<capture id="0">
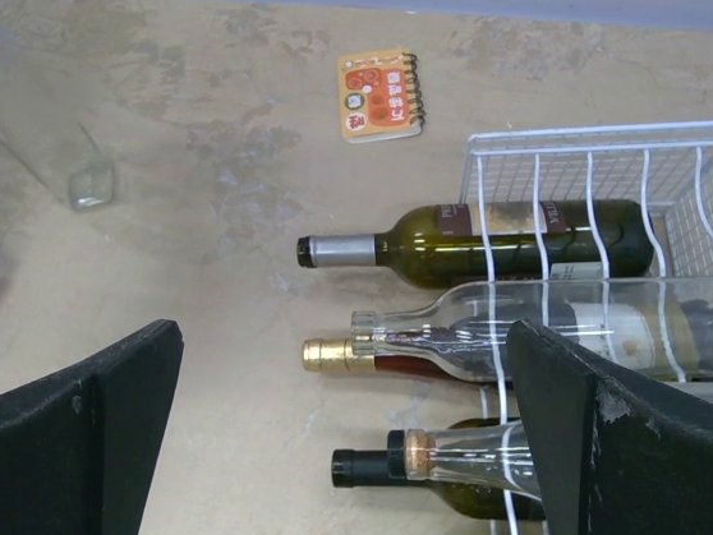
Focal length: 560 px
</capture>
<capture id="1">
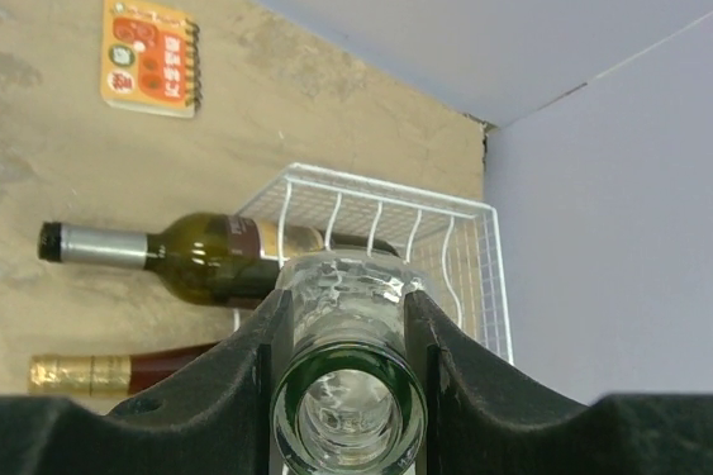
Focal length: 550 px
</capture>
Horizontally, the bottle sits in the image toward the left.
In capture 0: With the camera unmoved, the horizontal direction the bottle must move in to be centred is left.
